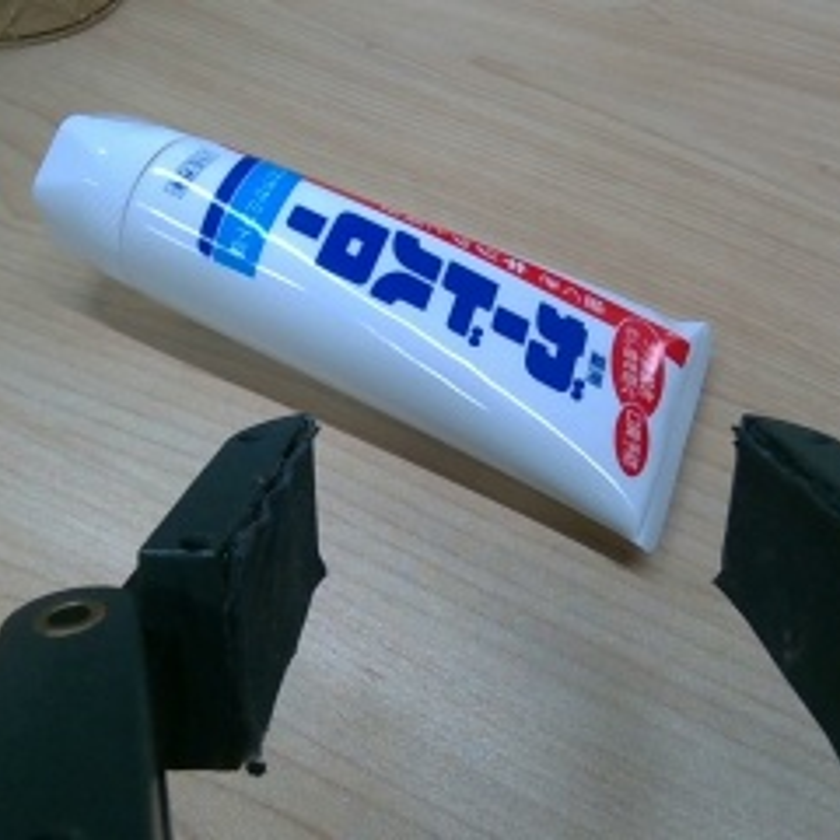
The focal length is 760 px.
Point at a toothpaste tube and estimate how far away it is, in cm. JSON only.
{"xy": [386, 306], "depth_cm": 15.6}
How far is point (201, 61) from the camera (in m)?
0.254
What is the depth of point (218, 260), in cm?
15.9
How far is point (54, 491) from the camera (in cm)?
16.2
